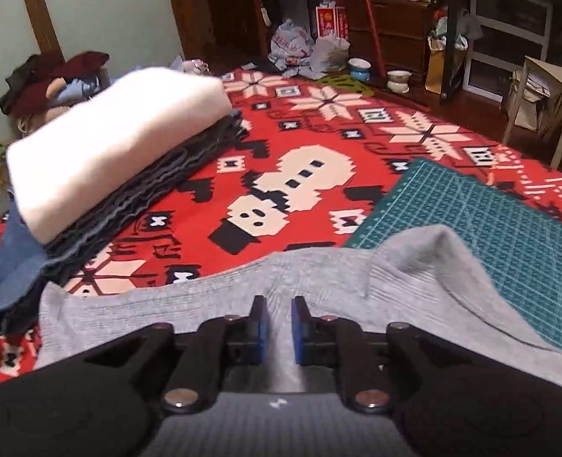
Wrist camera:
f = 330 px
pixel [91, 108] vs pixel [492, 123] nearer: Pixel [91, 108]
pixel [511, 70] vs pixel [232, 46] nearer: Pixel [511, 70]
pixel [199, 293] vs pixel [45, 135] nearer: Pixel [199, 293]
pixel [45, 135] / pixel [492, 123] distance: 1.636 m
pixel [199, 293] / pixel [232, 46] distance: 2.571 m
